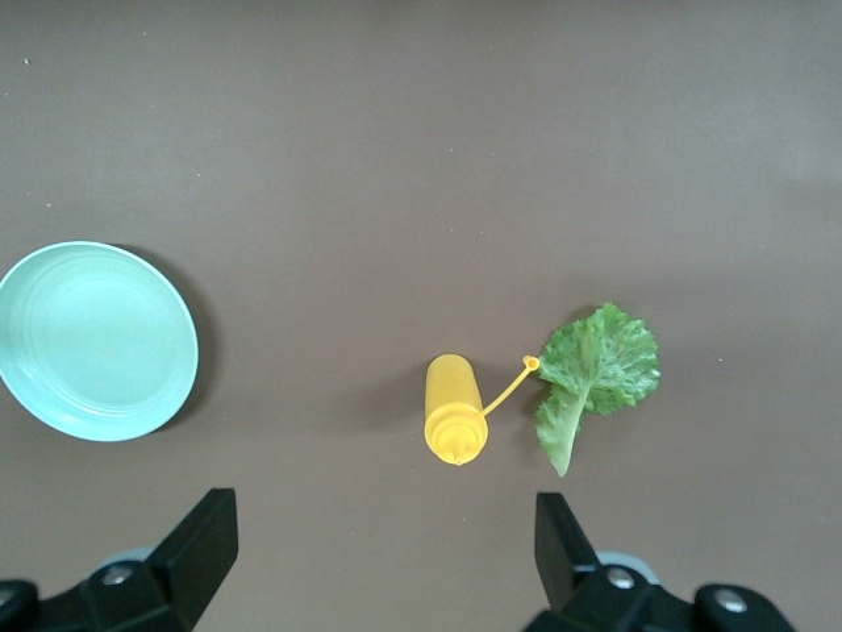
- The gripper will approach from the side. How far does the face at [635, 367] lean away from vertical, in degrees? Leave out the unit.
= 72
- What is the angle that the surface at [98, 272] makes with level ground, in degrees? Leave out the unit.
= 14
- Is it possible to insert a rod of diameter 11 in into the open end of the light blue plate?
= No.
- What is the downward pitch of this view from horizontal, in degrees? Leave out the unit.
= 78
